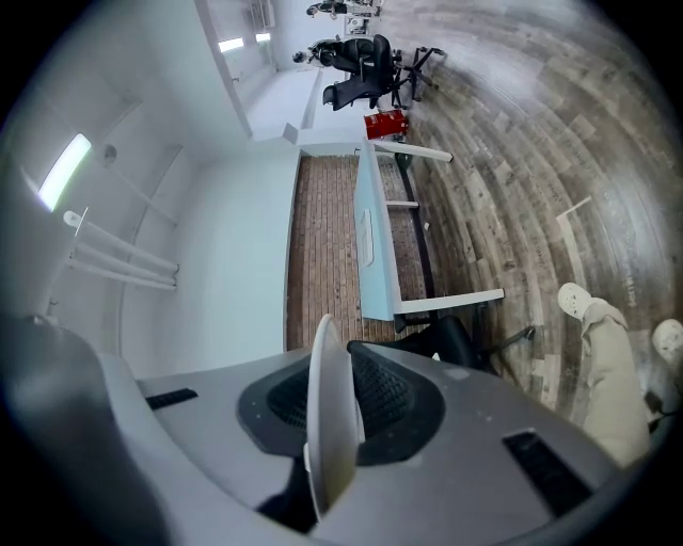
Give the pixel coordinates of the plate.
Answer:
[330, 415]

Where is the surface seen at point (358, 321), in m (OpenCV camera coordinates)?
(0.129, 0.474, 1.466)

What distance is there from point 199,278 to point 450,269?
247.9 centimetres

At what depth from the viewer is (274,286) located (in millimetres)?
1385

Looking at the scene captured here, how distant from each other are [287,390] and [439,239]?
1706 millimetres

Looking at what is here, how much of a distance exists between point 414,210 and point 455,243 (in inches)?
30.91

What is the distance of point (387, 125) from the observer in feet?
5.446

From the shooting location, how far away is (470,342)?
1.857 feet

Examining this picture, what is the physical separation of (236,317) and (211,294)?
37.5 cm

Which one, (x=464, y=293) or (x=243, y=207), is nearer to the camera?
(x=464, y=293)

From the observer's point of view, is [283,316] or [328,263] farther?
[328,263]

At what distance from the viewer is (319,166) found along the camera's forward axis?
195.0 centimetres

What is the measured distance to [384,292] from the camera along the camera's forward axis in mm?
712

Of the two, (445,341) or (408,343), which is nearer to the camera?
(445,341)

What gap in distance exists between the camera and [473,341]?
86.1cm

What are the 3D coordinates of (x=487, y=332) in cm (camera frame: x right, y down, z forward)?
(97.0, 41.7, 84.3)

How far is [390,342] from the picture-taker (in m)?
1.079

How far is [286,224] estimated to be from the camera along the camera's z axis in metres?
1.550
